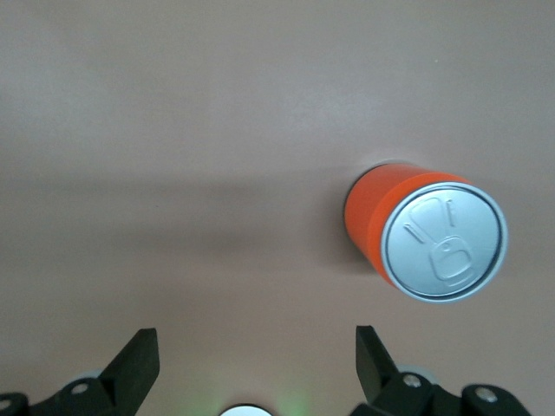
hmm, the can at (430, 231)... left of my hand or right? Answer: Confirmed: right.
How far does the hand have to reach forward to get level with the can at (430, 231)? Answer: Close to 10.3 inches.
